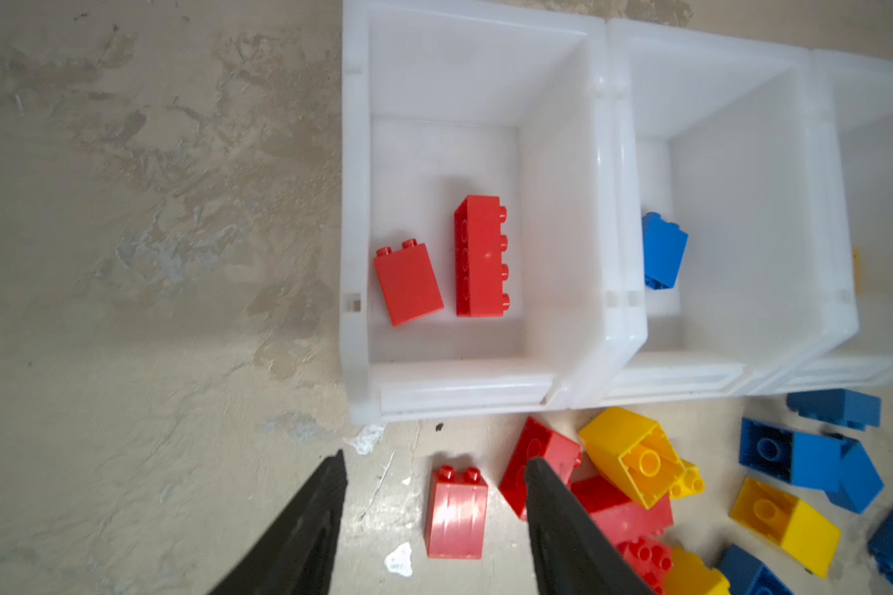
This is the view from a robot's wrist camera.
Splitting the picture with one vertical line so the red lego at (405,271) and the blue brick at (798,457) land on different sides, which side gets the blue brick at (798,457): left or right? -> Right
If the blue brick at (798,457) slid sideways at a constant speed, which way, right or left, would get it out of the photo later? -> Left
